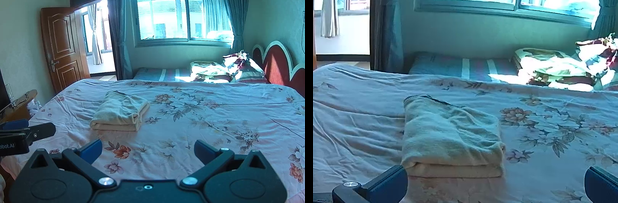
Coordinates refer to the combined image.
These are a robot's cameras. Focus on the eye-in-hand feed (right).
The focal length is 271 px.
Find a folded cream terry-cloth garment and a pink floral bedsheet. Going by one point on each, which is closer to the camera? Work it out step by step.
Folded cream terry-cloth garment: at (452, 139), depth ~ 54.3 cm
Pink floral bedsheet: at (605, 143), depth ~ 69.5 cm
Depths: 54.3 < 69.5
Answer: folded cream terry-cloth garment
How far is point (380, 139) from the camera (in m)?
0.578
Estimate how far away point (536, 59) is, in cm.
208.7
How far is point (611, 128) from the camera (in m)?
0.779
